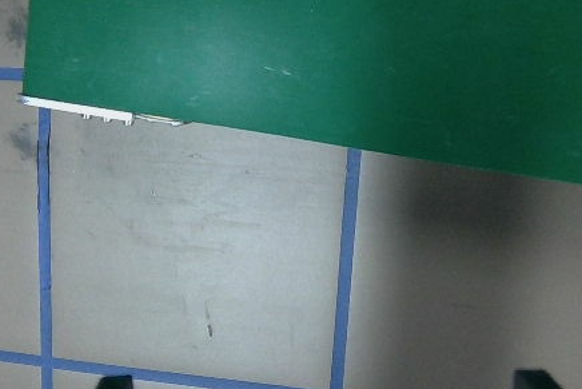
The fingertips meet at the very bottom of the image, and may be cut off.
* **fingertip distance (the belt located at (x=375, y=14)):** 260 mm
